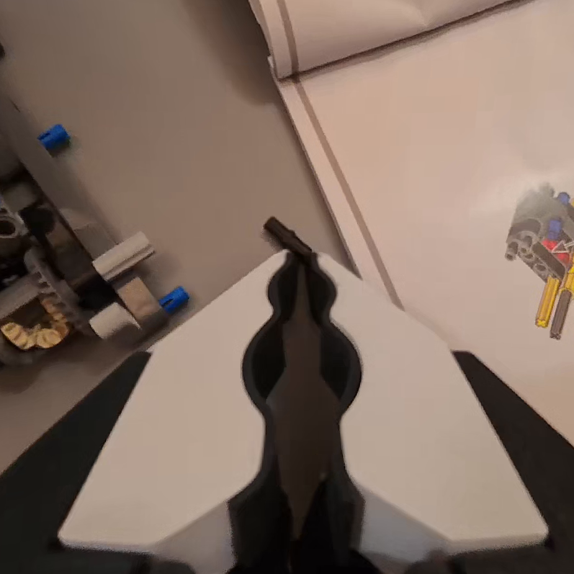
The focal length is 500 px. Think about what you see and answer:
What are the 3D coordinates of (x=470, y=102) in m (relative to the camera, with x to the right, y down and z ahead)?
(0.059, -0.058, 0.159)

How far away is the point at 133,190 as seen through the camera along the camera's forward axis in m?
0.161

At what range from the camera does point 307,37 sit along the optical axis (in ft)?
0.495

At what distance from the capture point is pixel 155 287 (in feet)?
0.509

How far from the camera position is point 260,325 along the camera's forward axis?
0.102 metres

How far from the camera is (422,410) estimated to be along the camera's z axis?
81 millimetres

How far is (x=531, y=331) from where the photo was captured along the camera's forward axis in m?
0.145

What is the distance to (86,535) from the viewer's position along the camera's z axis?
0.064m

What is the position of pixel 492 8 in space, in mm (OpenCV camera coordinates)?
(68, -91, 165)

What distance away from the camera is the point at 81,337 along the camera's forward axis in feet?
0.500

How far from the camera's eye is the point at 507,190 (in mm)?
153
